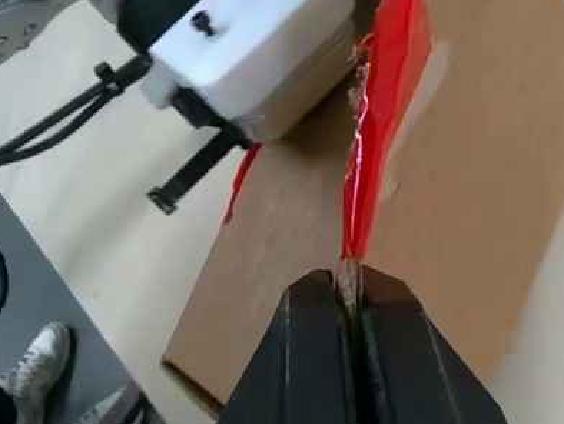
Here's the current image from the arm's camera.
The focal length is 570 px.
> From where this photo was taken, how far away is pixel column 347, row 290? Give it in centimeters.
8.1 cm.
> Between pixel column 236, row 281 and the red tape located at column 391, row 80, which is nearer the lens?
The red tape located at column 391, row 80.
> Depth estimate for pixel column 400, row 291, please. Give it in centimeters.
8.1 cm.
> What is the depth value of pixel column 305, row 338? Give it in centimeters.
6.8 cm.
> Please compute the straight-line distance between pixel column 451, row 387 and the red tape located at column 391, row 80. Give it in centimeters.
4.8 cm.
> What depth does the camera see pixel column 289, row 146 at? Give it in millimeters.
158 mm.
